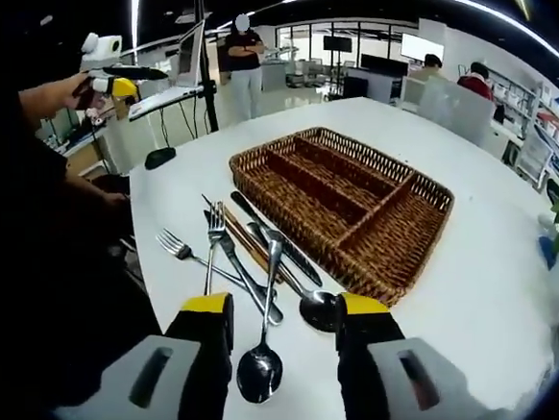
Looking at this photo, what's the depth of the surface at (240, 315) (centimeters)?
21.0 cm or so.

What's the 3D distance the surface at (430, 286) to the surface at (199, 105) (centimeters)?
roughly 503.2 cm

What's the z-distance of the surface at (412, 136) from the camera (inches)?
It's about 22.3 in away.

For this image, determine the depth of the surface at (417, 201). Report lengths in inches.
Looks like 12.6 in.

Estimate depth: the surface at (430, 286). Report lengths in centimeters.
Close to 20.8 cm.

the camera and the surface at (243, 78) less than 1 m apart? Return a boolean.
false

